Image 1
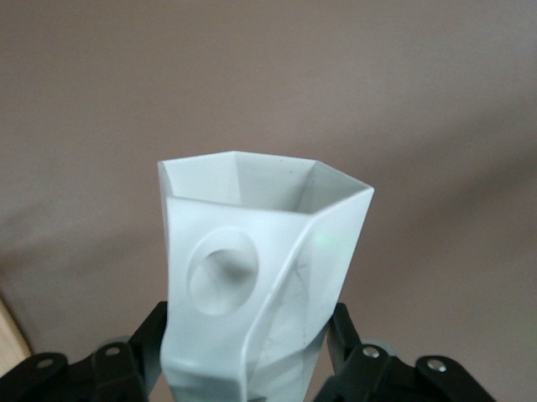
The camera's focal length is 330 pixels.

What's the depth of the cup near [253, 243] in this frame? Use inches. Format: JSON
{"result_in": 4.4}

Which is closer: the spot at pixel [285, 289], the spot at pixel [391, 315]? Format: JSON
{"result": "spot at pixel [285, 289]"}

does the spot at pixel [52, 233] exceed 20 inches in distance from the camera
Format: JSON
{"result": false}

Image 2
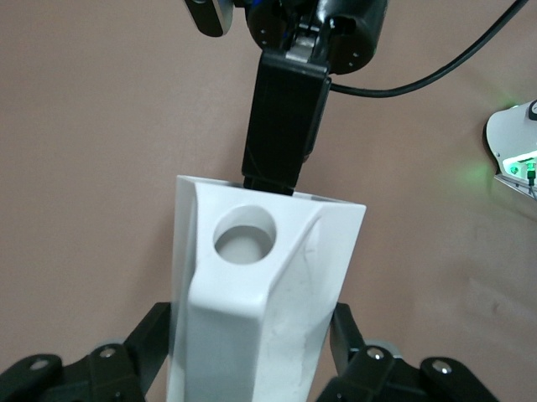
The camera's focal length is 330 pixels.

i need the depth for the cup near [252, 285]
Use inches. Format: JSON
{"result_in": 4.1}

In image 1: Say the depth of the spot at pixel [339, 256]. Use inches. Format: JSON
{"result_in": 5.4}

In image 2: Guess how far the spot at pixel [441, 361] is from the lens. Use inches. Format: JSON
{"result_in": 4.1}

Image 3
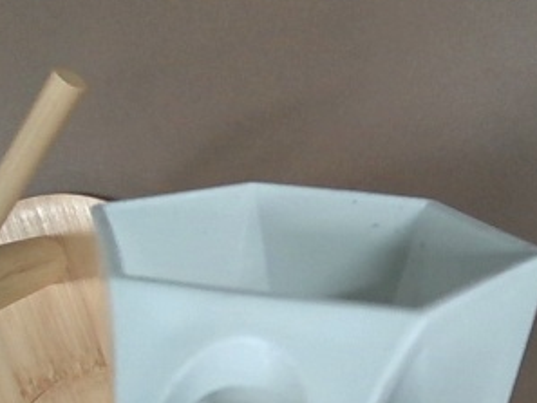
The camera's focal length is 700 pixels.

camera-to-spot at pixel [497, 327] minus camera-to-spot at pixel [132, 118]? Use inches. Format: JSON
{"result_in": -10.0}

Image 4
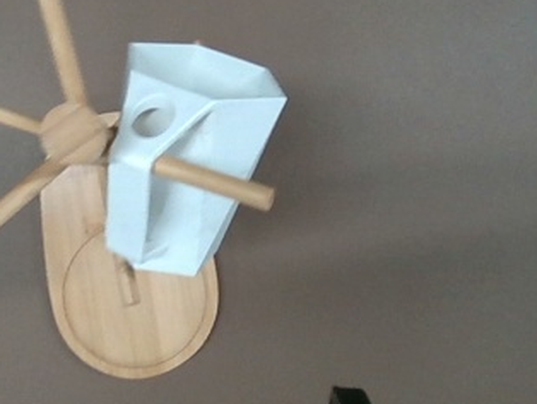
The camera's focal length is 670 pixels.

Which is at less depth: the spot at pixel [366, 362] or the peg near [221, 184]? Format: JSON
{"result": "peg near [221, 184]"}

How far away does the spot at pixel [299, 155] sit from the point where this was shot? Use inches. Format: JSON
{"result_in": 22.1}

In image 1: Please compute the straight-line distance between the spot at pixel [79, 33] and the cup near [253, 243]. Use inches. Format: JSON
{"result_in": 17.1}

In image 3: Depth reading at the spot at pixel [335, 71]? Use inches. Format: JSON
{"result_in": 14.9}

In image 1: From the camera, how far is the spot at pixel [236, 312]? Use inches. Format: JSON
{"result_in": 4.3}

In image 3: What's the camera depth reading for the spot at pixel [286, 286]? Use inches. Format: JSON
{"result_in": 7.5}

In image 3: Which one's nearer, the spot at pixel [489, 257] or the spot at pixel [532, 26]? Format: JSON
{"result": "spot at pixel [489, 257]"}

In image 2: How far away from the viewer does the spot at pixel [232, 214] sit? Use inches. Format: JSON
{"result_in": 4.5}

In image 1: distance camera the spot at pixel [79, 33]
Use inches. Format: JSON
{"result_in": 15.8}

